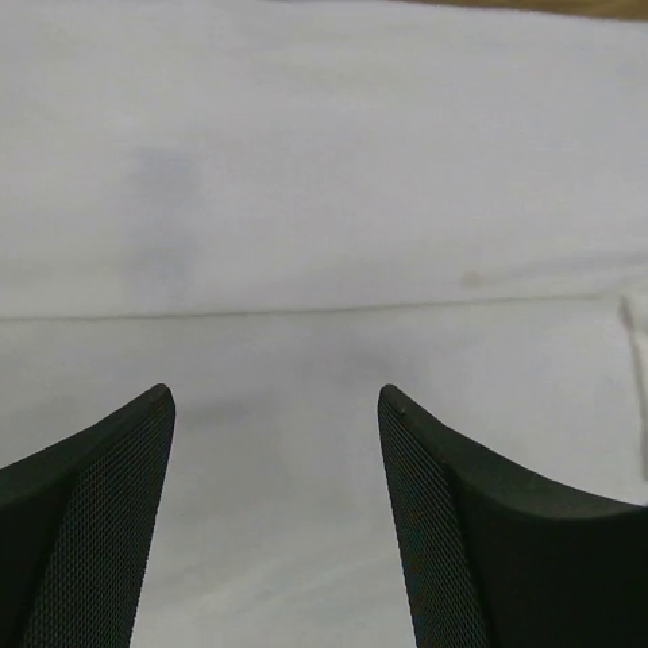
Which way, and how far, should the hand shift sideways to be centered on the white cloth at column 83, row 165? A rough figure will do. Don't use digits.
Left: eight centimetres.

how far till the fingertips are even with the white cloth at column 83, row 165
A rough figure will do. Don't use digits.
Ten centimetres.

